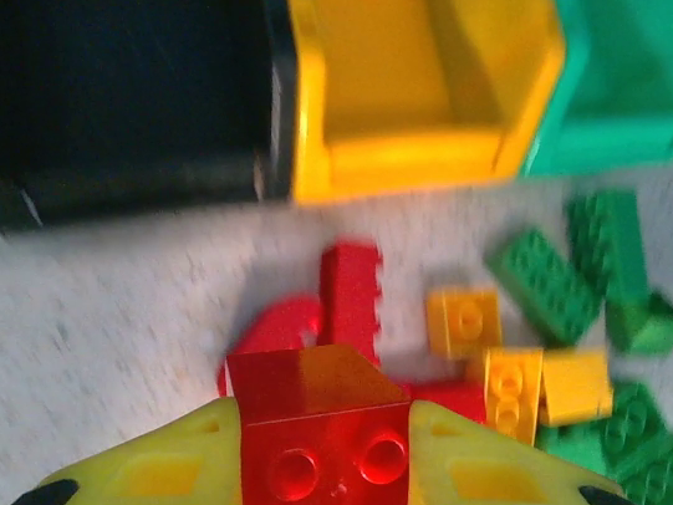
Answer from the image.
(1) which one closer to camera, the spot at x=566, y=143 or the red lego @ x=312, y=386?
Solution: I'd say the red lego @ x=312, y=386.
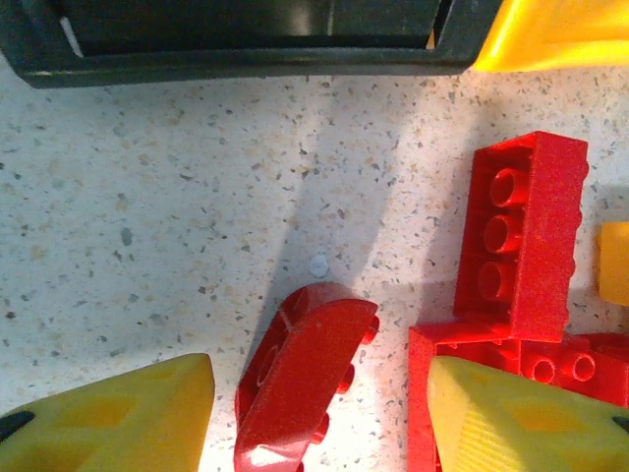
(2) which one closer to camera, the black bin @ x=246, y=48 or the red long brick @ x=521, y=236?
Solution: I'd say the black bin.
